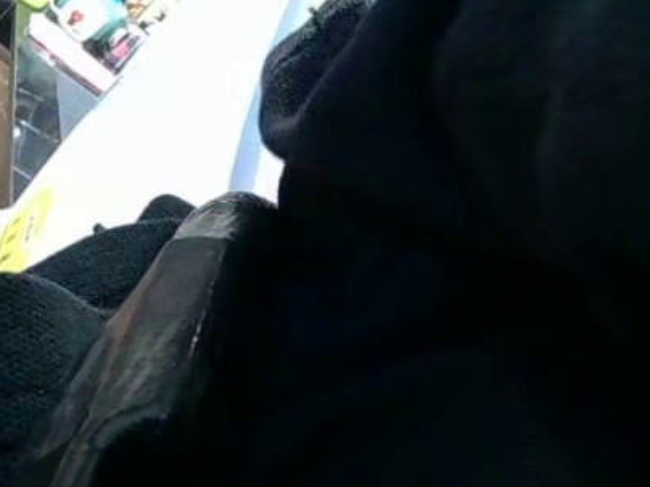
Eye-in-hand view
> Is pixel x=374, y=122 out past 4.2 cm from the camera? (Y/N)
Y
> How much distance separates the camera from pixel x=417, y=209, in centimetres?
roughly 7.5 cm
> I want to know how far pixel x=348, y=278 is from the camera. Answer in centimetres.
roughly 8.4 cm
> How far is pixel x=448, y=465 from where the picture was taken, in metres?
roughly 0.075 m
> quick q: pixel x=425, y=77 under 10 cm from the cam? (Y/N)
Y
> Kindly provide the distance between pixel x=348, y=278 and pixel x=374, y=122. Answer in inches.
roughly 0.8 in
